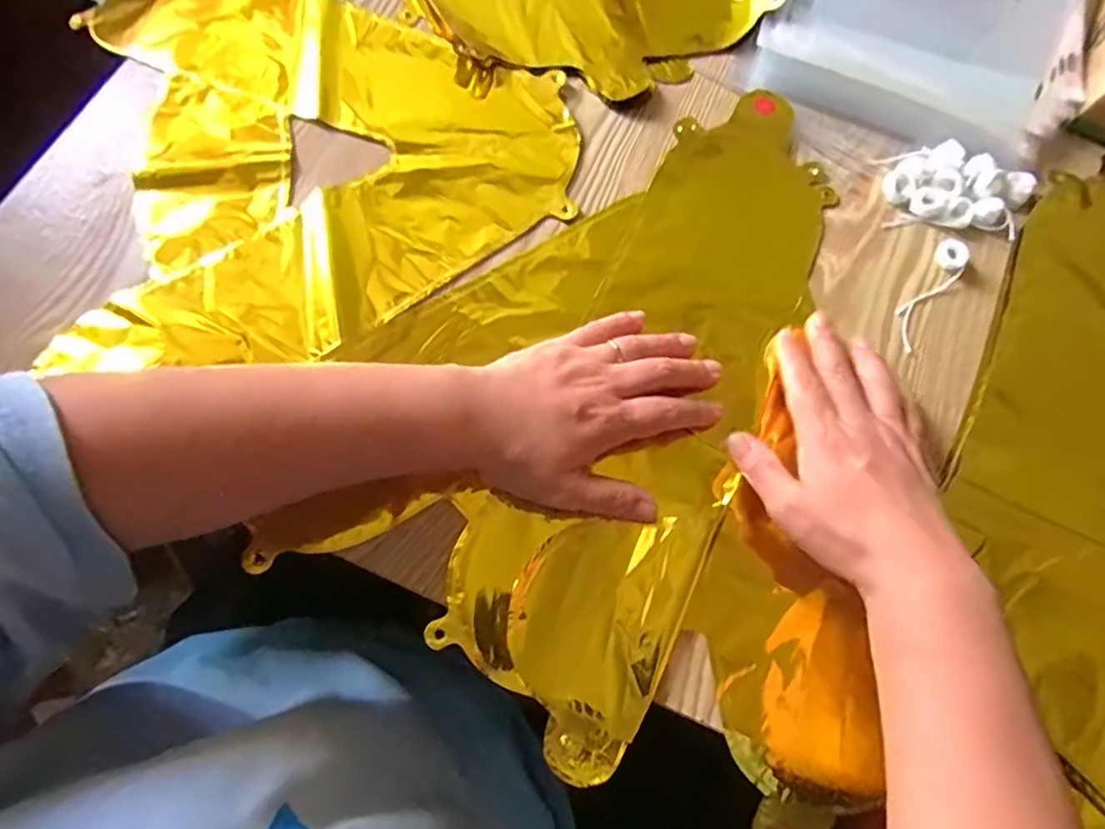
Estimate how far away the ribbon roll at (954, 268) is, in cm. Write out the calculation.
Opposite edges: (965, 243), (901, 343)
Physical span ≈ 8.0 cm
Span in pixels = √((965 - 901)² + (343 - 243)²) = 119 px
Focal length ≈ 610 px
Distance = focal length · physical span / span in pixels = 610 · 8.0 / 119 = 41.0 cm
